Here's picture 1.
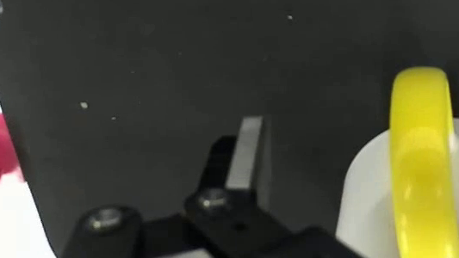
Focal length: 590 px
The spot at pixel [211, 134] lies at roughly 25.7cm from the camera.
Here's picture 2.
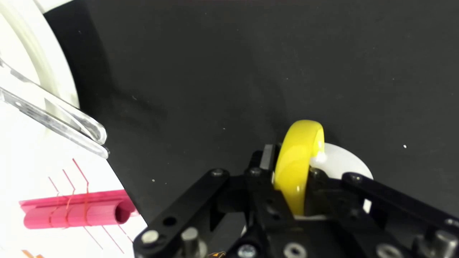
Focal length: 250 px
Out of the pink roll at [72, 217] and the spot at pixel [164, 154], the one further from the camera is the pink roll at [72, 217].
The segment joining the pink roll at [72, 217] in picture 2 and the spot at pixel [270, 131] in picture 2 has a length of 25.9cm.
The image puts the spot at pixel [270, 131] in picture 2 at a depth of 20.7cm.
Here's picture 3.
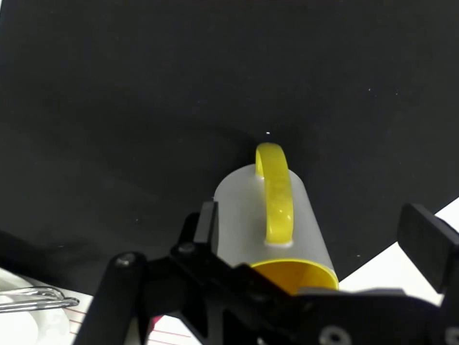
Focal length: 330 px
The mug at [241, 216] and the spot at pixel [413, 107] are 14.9cm apart.
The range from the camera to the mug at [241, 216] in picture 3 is 22.2cm.
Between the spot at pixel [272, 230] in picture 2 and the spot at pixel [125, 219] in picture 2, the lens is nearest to the spot at pixel [272, 230] in picture 2.
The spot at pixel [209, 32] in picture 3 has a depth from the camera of 20.3cm.
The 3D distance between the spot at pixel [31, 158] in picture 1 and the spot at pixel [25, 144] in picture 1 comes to 0.8cm.
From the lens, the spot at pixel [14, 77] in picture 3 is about 21.9cm away.
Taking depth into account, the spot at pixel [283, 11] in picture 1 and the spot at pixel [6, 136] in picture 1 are 15.3cm apart.
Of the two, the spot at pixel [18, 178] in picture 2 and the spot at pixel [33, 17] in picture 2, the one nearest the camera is the spot at pixel [33, 17] in picture 2.
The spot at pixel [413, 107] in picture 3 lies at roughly 23.8cm from the camera.
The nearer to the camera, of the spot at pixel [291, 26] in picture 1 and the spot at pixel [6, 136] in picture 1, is the spot at pixel [291, 26] in picture 1.
